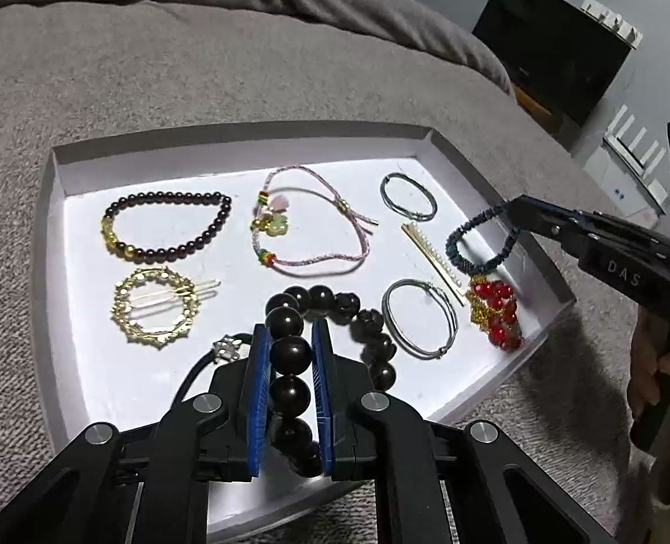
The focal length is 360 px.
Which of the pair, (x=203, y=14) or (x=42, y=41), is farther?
(x=203, y=14)

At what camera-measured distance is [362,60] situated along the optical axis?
461mm

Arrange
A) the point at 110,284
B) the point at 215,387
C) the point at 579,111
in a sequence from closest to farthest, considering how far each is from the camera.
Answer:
the point at 215,387 → the point at 110,284 → the point at 579,111

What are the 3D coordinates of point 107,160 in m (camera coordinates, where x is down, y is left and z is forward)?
(-0.060, 0.123, 0.159)

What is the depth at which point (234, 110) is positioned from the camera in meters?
0.26

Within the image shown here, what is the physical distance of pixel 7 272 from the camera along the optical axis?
117mm

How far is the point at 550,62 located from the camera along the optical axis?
112.3 centimetres

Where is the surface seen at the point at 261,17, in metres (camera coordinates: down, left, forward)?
(-0.406, 0.106, 0.454)

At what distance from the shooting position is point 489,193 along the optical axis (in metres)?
0.26

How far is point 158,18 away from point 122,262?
15.91 inches

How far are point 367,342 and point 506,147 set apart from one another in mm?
433

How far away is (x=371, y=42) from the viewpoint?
0.56 metres

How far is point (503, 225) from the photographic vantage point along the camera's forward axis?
0.26m

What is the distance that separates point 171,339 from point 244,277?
50mm

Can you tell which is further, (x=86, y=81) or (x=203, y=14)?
(x=203, y=14)

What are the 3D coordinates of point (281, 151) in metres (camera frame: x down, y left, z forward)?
(-0.080, 0.035, 0.225)

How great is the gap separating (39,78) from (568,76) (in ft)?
5.43

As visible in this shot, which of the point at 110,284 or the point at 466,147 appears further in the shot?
the point at 466,147

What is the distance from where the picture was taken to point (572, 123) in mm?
1236

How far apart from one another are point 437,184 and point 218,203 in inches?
7.53

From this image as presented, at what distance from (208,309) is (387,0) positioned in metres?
0.73

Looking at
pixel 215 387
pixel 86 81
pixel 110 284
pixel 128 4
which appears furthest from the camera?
pixel 128 4

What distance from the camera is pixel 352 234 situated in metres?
0.22
